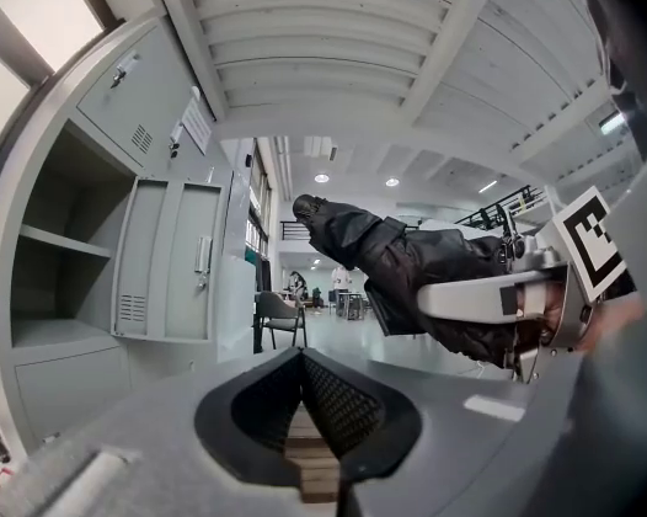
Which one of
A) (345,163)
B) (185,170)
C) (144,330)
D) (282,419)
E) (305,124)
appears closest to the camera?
(282,419)

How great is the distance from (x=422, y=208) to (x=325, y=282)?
4312 millimetres

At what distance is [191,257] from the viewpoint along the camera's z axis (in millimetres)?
391

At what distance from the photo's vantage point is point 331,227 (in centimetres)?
19.5

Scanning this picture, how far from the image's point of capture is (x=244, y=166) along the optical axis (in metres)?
2.446

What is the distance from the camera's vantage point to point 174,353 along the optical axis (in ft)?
1.570

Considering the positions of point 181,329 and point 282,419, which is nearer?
point 282,419

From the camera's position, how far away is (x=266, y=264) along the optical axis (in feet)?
9.764

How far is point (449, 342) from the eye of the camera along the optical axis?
0.450 feet

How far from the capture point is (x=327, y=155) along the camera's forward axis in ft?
16.513

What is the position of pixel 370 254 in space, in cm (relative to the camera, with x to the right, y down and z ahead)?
(4.5, -0.4, 17.5)

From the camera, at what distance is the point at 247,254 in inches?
94.73

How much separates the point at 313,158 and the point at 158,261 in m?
5.638

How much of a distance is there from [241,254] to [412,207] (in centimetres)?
645.2

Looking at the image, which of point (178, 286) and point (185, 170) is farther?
point (185, 170)

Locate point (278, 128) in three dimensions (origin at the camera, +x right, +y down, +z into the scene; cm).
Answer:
(-42.3, -132.0, 161.7)

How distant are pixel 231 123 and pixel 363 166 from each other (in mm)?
4612
